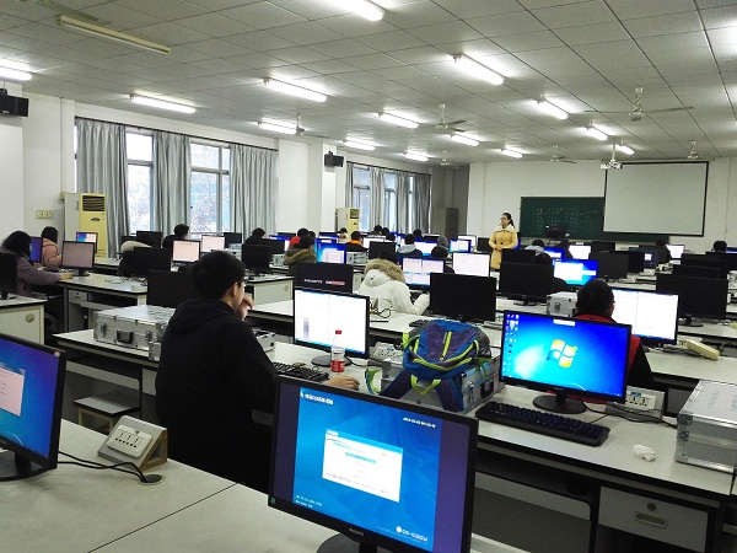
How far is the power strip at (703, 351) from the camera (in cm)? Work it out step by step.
Edge pixels: (683, 341), (719, 357)
Real size ≈ 22.9 cm
Size in the image = √((719 - 683)² + (357 - 341)²) = 39 px
Focal length ≈ 620 px
Depth = focal length · real size / size in the image = 620 · 22.9 / 39 = 364.1 cm
